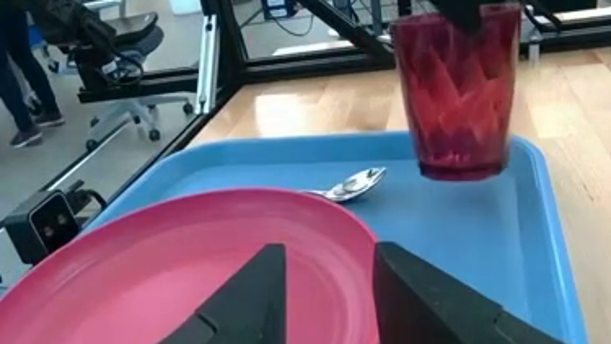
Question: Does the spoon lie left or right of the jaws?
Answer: right

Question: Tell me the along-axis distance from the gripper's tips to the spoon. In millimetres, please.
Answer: 299

